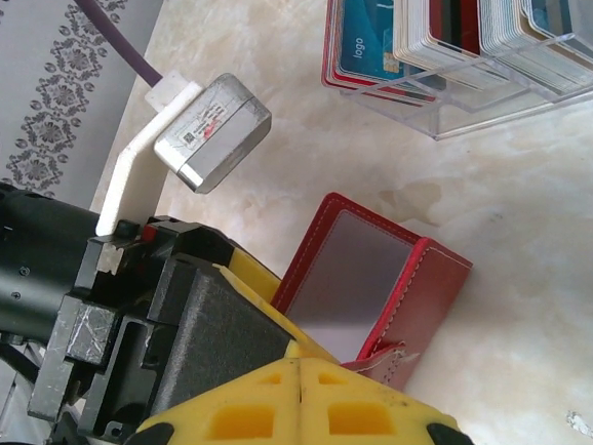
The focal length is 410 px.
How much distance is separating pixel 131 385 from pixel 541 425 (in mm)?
160

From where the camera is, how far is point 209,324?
122 mm

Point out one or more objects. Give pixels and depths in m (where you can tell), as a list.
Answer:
- blue card [366, 24]: 0.202 m
- clear tray [484, 105]

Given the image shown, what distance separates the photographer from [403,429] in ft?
0.202

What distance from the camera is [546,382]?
0.542 ft

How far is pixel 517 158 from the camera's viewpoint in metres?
0.199

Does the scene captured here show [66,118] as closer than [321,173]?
No

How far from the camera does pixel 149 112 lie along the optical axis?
54.2cm

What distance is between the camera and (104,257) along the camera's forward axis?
13.1 cm

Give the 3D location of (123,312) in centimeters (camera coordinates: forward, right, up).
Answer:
(12.9, -5.5, -2.9)

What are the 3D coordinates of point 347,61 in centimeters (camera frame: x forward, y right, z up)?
(19.5, 2.5, 7.8)

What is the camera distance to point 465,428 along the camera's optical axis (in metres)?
0.181

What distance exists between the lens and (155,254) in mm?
157

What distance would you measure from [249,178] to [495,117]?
0.198m

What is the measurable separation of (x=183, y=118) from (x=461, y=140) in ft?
0.498

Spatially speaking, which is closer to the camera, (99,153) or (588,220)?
(588,220)

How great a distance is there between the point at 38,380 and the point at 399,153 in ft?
0.692

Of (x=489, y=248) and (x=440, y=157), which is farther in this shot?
(x=440, y=157)
